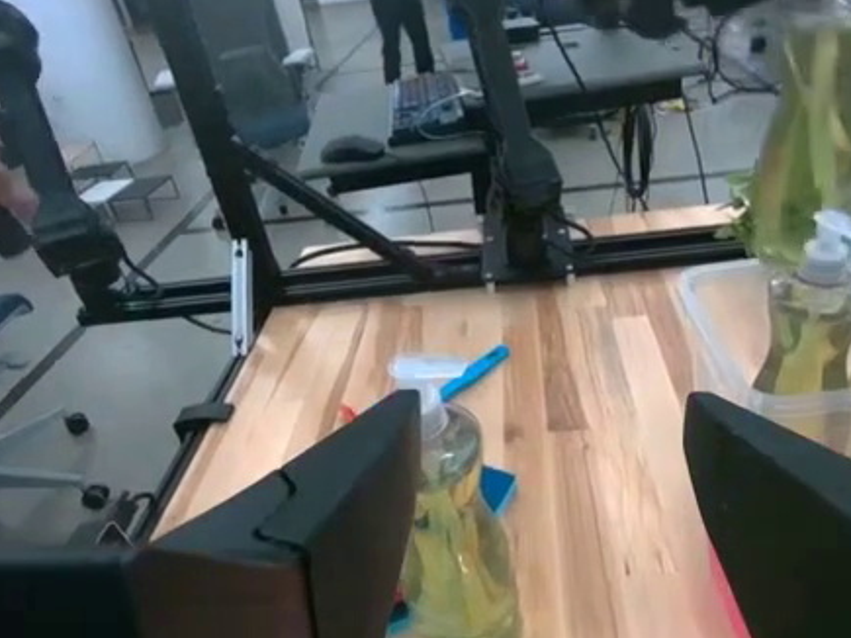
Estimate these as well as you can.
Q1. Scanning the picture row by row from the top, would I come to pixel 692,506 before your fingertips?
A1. Nope

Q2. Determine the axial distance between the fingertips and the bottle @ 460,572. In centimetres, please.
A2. 19.0 cm

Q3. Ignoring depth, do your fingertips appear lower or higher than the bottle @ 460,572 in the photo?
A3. Higher

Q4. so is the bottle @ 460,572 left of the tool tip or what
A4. Yep

